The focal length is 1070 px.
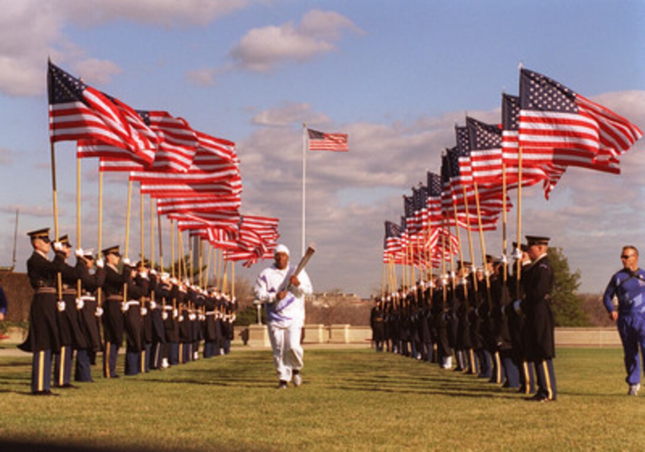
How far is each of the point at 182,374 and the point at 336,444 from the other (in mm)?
12305

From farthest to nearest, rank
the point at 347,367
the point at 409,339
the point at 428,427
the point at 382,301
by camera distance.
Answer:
the point at 382,301, the point at 409,339, the point at 347,367, the point at 428,427

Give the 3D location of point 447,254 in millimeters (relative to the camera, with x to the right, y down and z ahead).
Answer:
(4875, 1123, 41875)

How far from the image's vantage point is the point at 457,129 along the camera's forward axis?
24312mm

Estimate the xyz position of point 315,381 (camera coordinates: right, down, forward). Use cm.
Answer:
(-12, 265, 1823)

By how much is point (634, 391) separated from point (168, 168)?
12767mm

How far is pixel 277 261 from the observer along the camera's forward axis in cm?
1706

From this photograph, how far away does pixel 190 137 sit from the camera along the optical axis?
79.5 feet

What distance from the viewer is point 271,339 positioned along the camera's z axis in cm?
1694

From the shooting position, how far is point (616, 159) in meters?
18.3

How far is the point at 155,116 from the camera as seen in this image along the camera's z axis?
79.3 feet

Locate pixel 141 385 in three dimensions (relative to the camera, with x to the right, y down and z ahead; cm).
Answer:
(-286, 252, 1698)

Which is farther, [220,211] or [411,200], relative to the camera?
[411,200]

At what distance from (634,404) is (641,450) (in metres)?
5.01

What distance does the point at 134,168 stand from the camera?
21.3m

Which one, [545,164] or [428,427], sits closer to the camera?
[428,427]

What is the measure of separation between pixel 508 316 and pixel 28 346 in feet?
21.7

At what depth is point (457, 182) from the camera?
25625 millimetres

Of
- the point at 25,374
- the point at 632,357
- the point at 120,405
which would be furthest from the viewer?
the point at 25,374

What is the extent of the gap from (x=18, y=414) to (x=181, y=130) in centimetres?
1365

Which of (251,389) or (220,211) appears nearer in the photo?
(251,389)

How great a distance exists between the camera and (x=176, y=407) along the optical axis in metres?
12.6

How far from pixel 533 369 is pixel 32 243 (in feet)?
26.8
